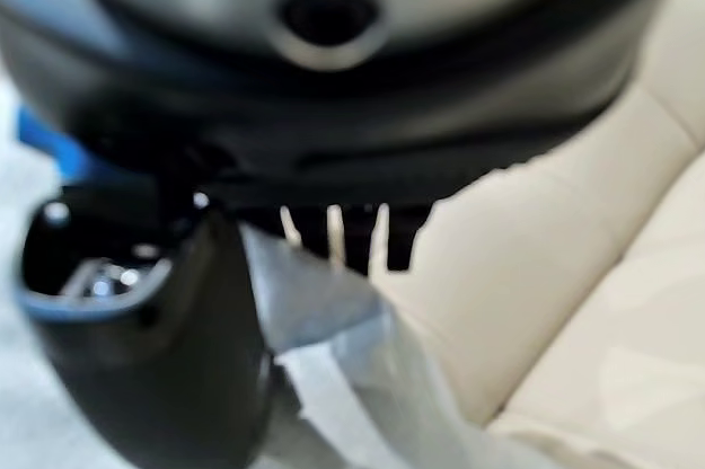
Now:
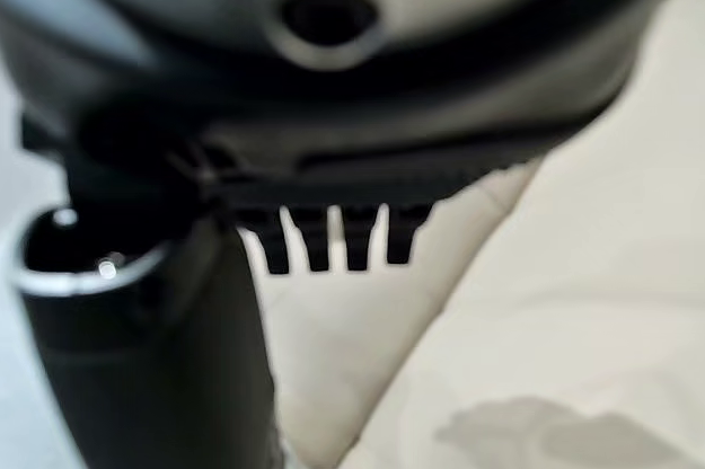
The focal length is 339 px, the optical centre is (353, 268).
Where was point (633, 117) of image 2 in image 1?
out of view
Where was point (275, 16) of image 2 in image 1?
on the gripper
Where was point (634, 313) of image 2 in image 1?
out of view
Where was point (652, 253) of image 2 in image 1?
out of view
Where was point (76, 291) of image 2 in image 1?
moved
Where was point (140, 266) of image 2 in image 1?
moved
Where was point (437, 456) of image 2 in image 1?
[680, 436]
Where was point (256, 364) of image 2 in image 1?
on the gripper
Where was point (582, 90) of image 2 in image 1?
on the gripper
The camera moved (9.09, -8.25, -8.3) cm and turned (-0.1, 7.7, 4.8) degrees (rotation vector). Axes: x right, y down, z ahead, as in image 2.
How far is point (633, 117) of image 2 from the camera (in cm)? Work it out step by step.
Same point in image 1: out of view, so can't triangulate
Depth ≈ 42.2 cm
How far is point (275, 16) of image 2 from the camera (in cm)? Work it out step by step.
Same point in image 1: it moves with the camera, so can't triangulate
Depth ≈ 4.2 cm
